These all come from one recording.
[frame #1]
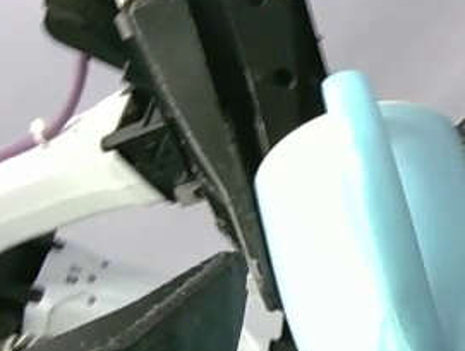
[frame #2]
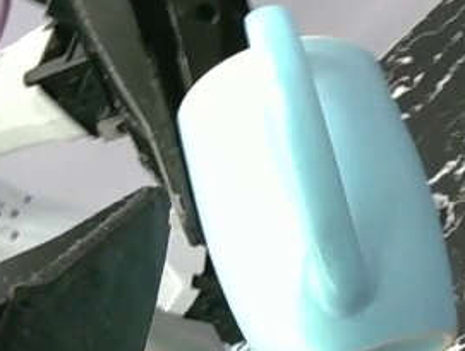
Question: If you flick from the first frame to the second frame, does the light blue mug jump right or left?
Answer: left

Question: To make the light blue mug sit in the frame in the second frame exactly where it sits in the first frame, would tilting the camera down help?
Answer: no

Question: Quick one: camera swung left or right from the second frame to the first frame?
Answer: left

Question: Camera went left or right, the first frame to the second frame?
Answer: right

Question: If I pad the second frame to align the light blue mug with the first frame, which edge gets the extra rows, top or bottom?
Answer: top

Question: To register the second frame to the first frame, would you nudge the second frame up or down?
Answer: down

